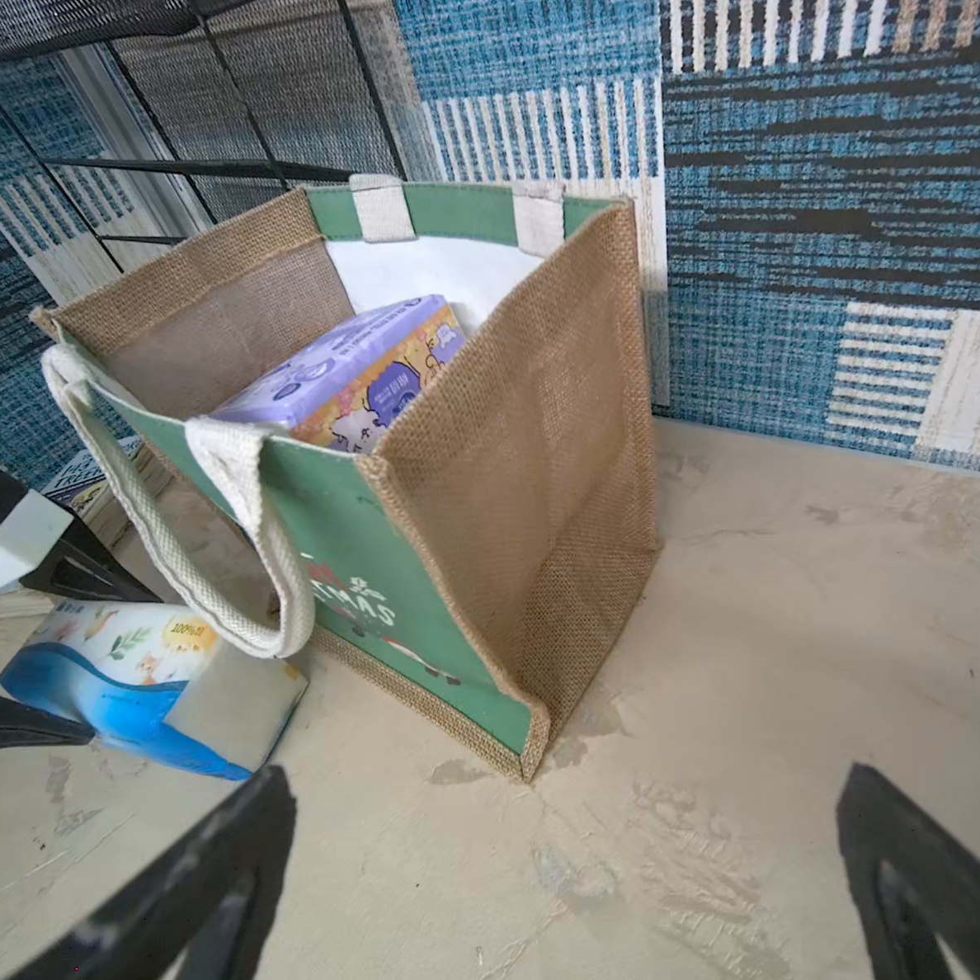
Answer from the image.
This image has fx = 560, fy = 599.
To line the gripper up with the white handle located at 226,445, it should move 11.3 cm to the left and 1.9 cm up.
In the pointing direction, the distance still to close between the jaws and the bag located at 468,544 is 13.1 cm.
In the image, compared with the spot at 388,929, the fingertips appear higher.
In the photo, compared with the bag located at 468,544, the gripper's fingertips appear lower.
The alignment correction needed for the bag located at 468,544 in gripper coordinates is 4.2 cm to the left and 3.2 cm down.
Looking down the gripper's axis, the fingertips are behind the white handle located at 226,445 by 10.6 cm.
